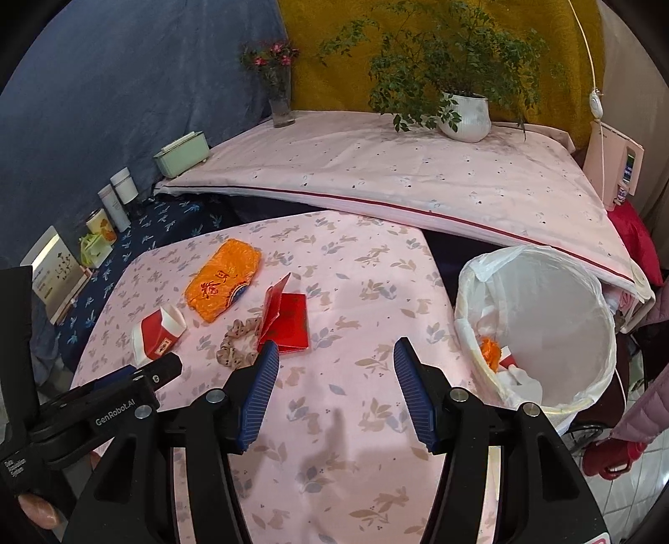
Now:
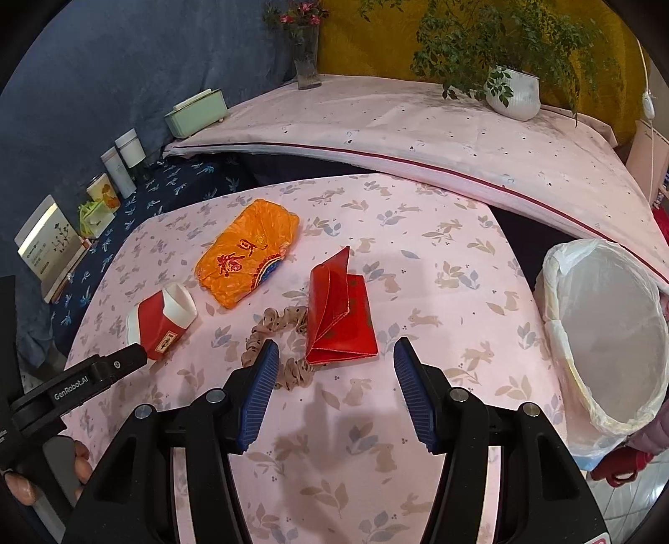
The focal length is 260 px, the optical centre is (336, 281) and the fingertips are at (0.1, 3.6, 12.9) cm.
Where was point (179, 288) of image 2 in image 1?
[172, 308]
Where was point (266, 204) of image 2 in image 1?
[236, 242]
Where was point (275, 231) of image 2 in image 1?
[242, 263]
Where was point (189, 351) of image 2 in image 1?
[180, 354]
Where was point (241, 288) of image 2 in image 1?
[217, 306]
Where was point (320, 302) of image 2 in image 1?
[270, 314]
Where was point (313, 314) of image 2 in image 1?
[263, 322]
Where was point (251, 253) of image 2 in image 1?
[225, 281]
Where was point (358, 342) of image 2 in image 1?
[294, 340]
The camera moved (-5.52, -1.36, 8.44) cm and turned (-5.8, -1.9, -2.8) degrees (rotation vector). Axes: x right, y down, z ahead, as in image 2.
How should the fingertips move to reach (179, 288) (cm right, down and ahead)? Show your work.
Match in image 1: (172, 308)
Lens distortion: too large to triangulate
Depth: about 25.2 cm
Right of the camera: about -17.5 cm
Down from the camera: about 0.7 cm
Offset = (right, down, depth) - fingertips = (-17.5, 0.7, 25.2) - (0.1, 3.6, 12.9) = (-17.6, -2.9, 12.3) cm
Is that point where the fingertips would close? no
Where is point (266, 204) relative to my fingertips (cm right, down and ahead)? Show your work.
Match in image 1: (236, 242)
Lens distortion: too large to triangulate
Depth: about 29.8 cm
Right of the camera: about -8.4 cm
Down from the camera: about -9.3 cm
Offset = (right, down, depth) - fingertips = (-8.4, -9.3, 29.8) - (0.1, 3.6, 12.9) = (-8.5, -12.9, 16.9) cm
Is that point where the fingertips would close? no
